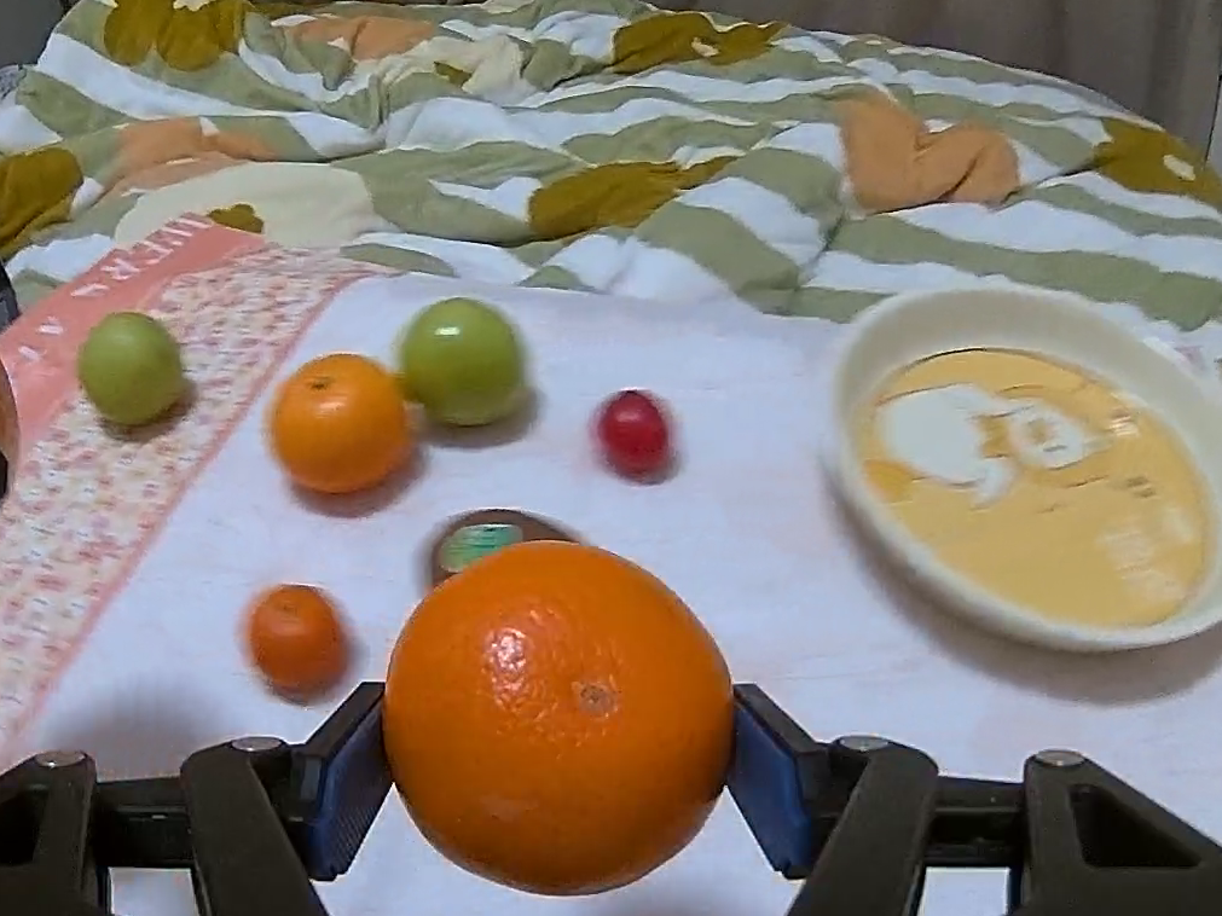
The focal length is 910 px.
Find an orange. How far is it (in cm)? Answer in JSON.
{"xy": [556, 706], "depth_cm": 11.5}
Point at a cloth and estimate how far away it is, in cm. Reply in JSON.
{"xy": [563, 133], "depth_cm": 97.2}
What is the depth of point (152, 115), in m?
1.025
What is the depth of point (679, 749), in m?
0.117
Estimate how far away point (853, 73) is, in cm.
99.7
